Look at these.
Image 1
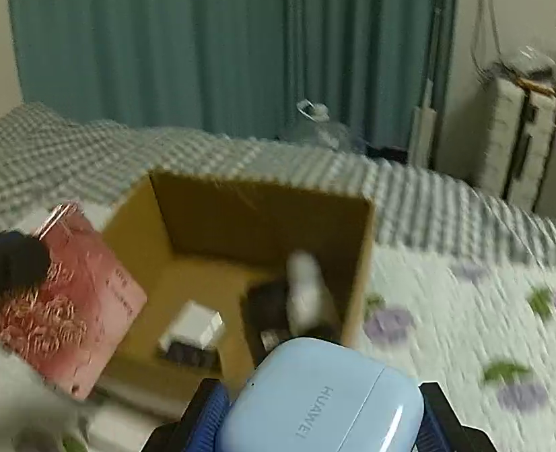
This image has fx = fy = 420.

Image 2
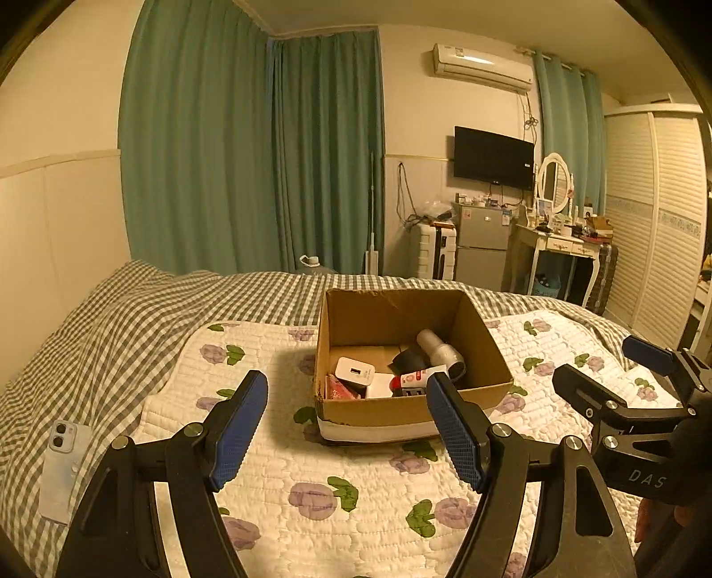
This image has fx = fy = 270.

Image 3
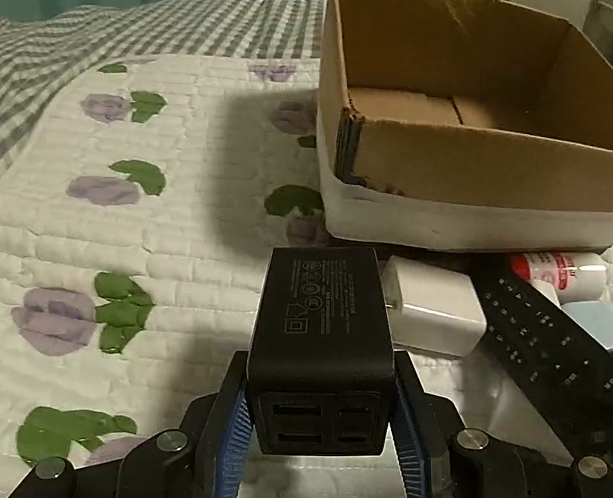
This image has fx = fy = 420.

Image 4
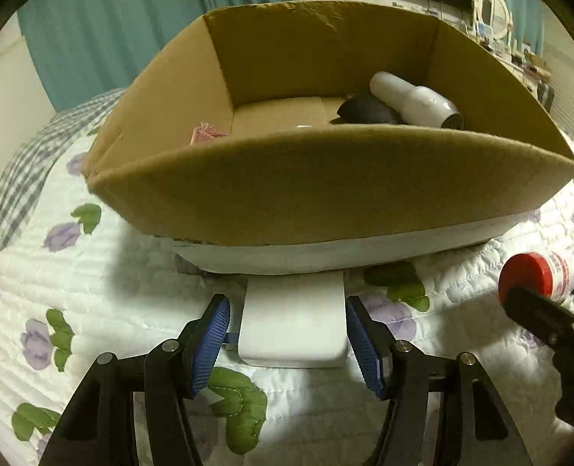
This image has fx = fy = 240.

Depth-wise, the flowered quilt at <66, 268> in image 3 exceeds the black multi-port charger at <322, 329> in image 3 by 0.081 m.
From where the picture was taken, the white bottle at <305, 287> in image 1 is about 0.355 m away.
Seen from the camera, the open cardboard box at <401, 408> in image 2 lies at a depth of 0.253 m.
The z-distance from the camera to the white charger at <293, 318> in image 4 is 0.104 m.
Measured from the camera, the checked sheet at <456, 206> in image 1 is 0.491 m away.
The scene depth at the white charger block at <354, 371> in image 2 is 0.340 m.
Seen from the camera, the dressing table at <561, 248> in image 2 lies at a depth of 1.555 m.
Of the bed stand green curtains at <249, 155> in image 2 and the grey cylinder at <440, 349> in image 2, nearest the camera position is the grey cylinder.
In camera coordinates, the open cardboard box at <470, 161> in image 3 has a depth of 0.173 m.
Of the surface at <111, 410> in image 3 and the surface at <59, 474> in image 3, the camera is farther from the surface at <111, 410> in image 3.
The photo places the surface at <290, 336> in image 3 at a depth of 0.108 m.
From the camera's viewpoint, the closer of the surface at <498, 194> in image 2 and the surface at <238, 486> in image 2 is the surface at <238, 486> in image 2.
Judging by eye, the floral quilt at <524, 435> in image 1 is 0.255 m from the camera.
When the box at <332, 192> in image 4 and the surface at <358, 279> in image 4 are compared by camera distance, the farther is the surface at <358, 279> in image 4.
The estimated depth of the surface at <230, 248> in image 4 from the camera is 0.086 m.
